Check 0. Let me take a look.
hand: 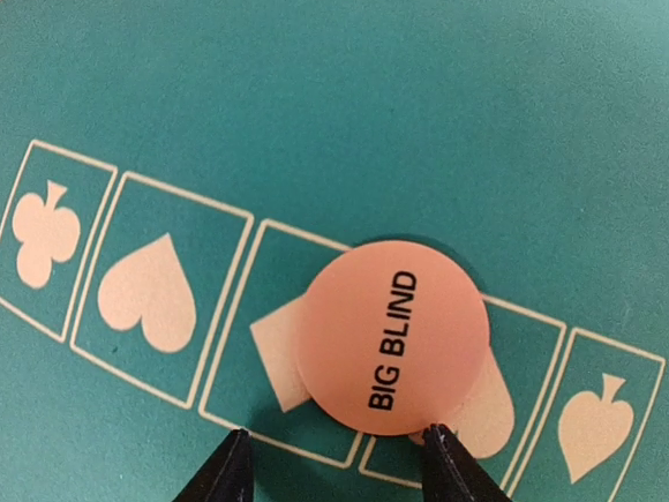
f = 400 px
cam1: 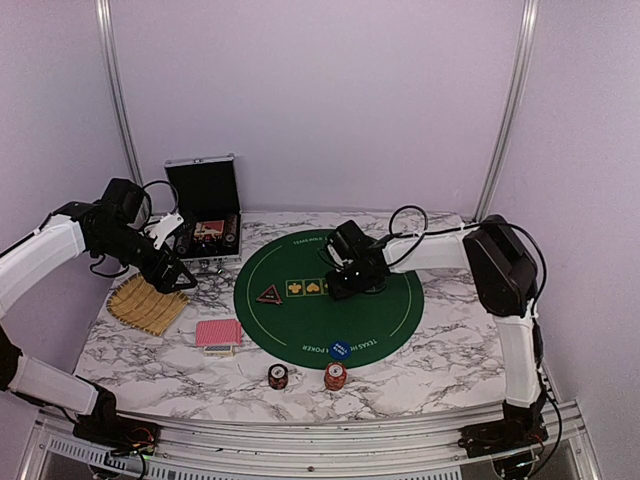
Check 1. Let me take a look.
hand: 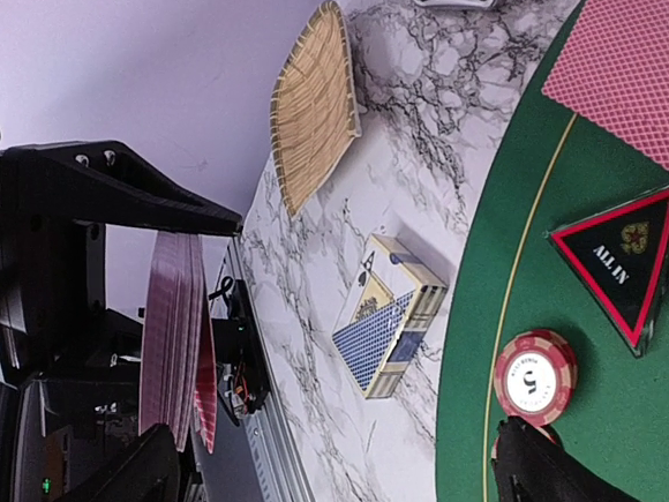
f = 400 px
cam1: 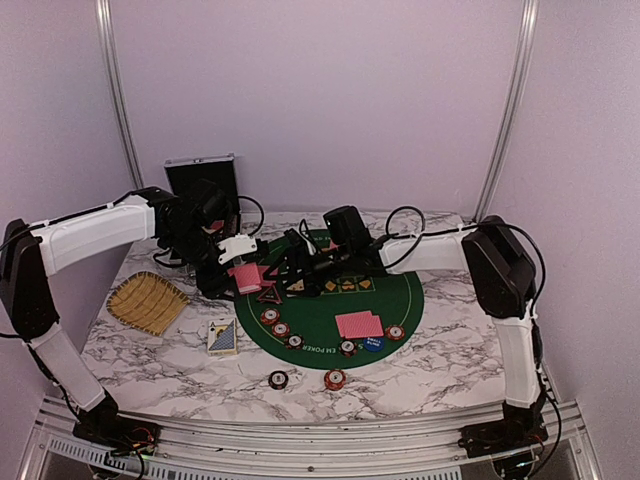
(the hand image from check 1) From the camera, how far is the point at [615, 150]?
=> 0.138 metres
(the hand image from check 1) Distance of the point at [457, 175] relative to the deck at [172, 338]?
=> 0.188 metres
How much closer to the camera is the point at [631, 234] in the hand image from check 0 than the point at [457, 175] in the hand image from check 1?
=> 0.129 metres
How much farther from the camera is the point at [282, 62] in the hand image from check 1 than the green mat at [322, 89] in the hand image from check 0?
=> 0.415 metres
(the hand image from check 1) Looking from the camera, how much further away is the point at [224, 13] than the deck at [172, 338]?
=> 0.350 metres
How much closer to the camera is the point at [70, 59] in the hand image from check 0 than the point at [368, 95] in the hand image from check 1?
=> 0.223 metres
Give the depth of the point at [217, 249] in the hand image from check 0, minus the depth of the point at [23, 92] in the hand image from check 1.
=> -0.300 metres
